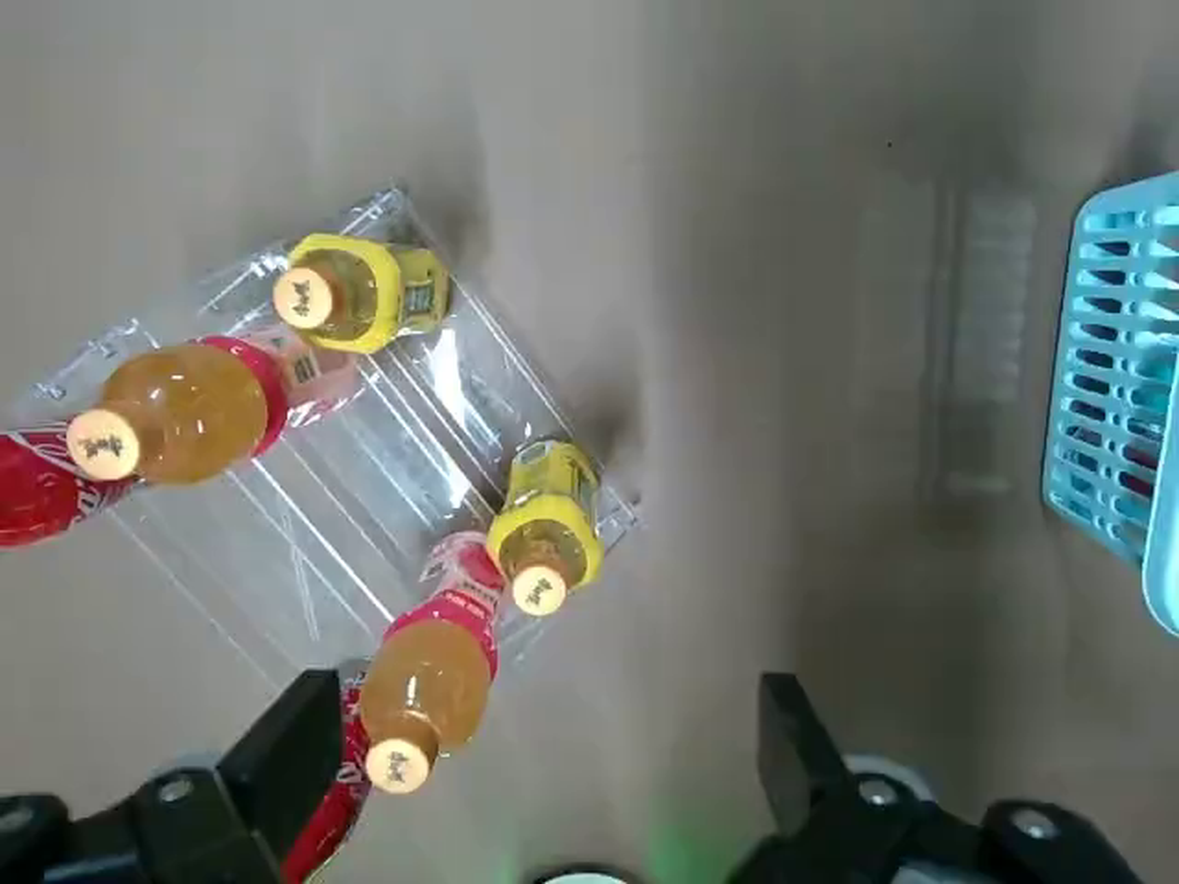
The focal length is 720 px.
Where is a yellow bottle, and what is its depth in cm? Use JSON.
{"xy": [354, 293], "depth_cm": 36.0}
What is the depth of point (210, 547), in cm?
59.8
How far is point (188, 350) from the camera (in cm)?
32.5
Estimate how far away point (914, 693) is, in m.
0.638
